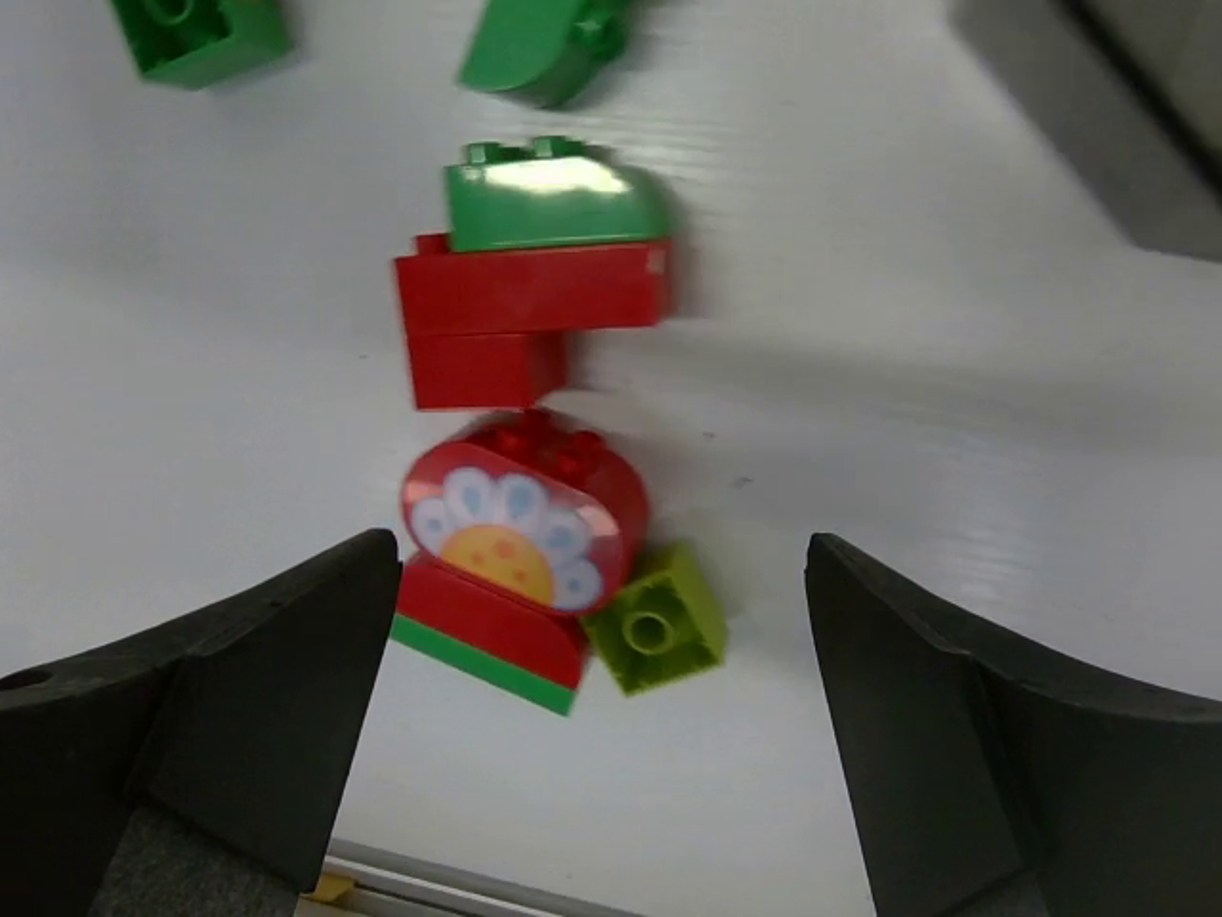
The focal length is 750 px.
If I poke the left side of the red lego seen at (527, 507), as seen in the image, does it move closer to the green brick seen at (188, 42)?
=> no
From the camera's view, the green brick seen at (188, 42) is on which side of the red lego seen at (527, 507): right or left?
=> left
